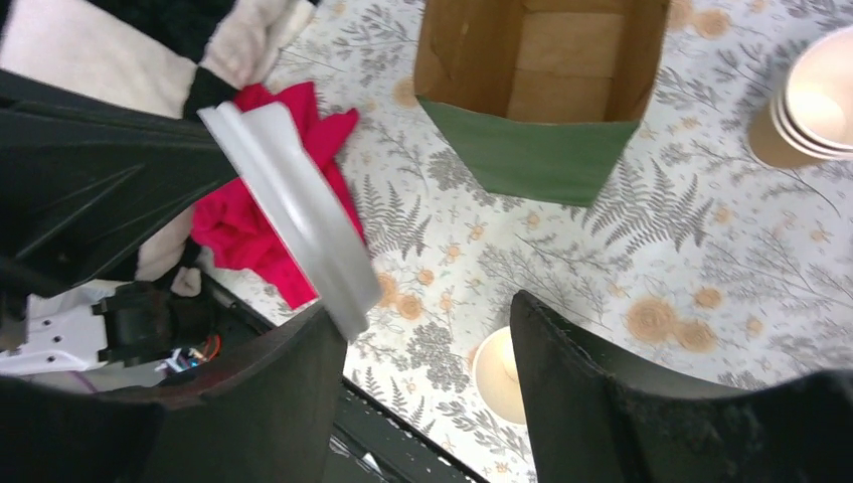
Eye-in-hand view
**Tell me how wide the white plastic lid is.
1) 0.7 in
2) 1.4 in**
1

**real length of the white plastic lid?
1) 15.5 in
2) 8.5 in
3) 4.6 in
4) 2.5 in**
4

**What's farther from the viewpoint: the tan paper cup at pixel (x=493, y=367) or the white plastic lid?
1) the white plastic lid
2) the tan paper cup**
2

